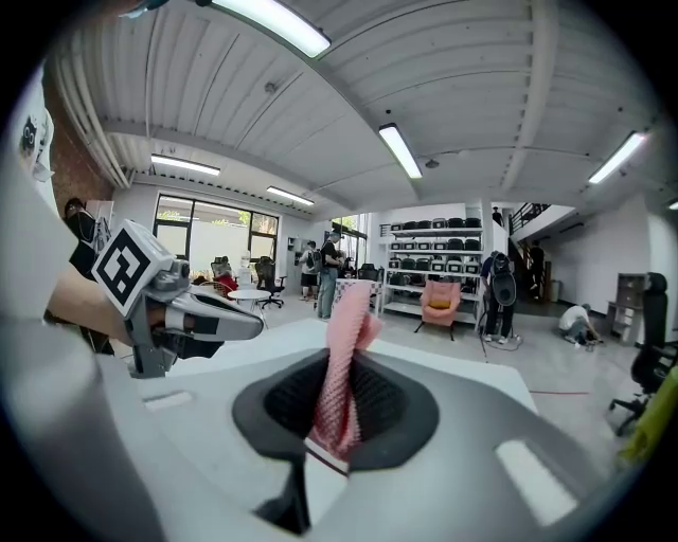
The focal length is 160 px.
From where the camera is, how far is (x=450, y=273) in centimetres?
272.8

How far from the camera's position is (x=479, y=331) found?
223.8cm

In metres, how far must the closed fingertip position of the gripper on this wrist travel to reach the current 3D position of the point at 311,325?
0.59

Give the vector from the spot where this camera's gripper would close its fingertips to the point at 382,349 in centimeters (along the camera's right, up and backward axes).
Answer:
(14.7, -21.2, -37.2)

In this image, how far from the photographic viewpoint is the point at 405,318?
125.58 inches

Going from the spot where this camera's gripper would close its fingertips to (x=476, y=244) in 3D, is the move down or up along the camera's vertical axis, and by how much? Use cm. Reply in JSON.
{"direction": "up", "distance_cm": 53.0}

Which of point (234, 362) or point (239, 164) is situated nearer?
point (234, 362)

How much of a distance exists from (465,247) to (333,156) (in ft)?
9.82

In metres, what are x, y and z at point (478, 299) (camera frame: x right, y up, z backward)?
(2.649, -0.584, -2.472)

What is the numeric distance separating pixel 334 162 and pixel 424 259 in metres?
2.64

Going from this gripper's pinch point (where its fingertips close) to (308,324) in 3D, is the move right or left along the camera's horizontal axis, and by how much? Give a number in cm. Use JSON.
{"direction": "left", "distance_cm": 12.8}

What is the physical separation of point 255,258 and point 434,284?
15.665ft

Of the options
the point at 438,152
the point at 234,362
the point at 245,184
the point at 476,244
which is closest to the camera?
the point at 234,362

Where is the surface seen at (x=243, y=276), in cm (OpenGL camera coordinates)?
(-257.9, -21.9, -387.9)

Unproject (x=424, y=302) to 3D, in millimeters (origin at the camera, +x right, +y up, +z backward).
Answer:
(1427, -570, -2494)

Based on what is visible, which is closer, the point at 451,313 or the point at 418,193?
the point at 451,313

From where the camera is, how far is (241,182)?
316.7cm

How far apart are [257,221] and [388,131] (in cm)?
440.2

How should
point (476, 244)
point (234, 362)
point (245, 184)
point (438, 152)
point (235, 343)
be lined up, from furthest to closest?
point (245, 184), point (476, 244), point (438, 152), point (235, 343), point (234, 362)

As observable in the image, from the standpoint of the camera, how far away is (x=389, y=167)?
8.652 ft

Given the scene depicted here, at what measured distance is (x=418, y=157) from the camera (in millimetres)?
2213

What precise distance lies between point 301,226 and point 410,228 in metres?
3.61

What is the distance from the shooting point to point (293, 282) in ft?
16.68

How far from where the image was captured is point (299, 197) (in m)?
3.44

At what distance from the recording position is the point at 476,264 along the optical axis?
2525 mm

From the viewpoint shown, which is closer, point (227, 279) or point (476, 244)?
point (476, 244)

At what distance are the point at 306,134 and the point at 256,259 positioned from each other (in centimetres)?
379.0
